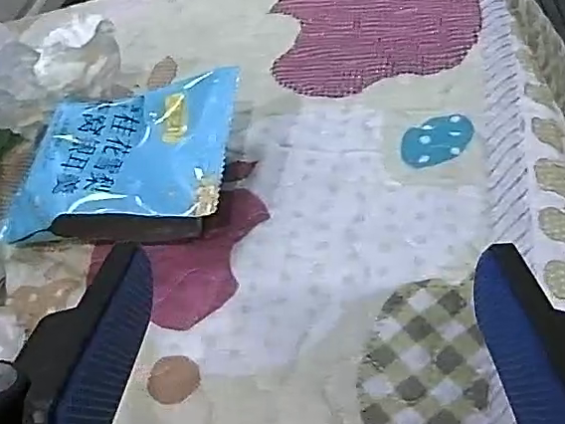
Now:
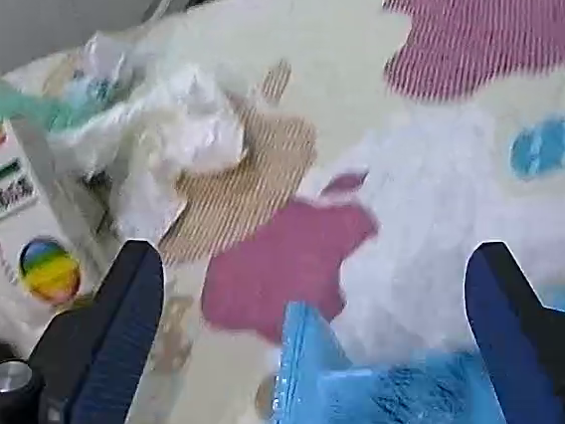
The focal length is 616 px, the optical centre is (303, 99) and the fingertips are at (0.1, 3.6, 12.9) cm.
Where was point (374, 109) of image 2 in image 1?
[262, 103]
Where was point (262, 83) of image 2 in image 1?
[148, 76]
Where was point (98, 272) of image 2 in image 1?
out of view
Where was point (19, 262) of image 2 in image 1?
out of view
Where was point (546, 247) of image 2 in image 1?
[437, 230]
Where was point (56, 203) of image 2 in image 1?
out of view
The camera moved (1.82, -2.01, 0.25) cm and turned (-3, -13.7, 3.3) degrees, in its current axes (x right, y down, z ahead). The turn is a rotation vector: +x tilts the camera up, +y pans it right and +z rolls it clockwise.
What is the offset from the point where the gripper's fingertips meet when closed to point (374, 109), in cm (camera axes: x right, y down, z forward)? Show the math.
Same point in image 1: (262, 103)
Lens distortion: small
Without the rotation = (262, 103) rotated by (3, 13.7, -3.3) degrees = (410, 69)
Shift in y = 69 − 109 = -40 px
Pixels from centre = 69 − 99 = -30 px
Depth = (focal length × move down − pixels from centre × move ahead) / shift = (616 × (-2.01) − (-30) × 0.25) / (-40) = (-1238.16 − (-7.5)) / (-40) = -1230.66 / (-40) = 30.8 cm
Right of the camera = (x − centre x) × depth / focal length = (374 − 303) × 30.8 / 616 = 3.6 cm
Down from the camera = (y − centre y) × depth / focal length = (109 − 99) × 30.8 / 616 = 0.5 cm
From the fingertips = (right, down, depth) − fingertips = (3.6, 0.5, 30.8) − (0.1, 3.6, 12.9) = (3.5, -3.1, 17.9) cm
Between the fingers? no
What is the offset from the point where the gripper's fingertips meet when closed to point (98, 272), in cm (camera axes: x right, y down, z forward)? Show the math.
Same point in image 1: out of view, so can't triangulate
Estimated depth ≈ 27.9 cm
Right of the camera ≈ -9.9 cm
Down from the camera ≈ 8.4 cm
From the fingertips = (right, down, depth) − fingertips = (-9.9, 8.4, 27.9) − (0.1, 3.6, 12.9) = (-10.0, 4.8, 15.0) cm
Between the fingers? no
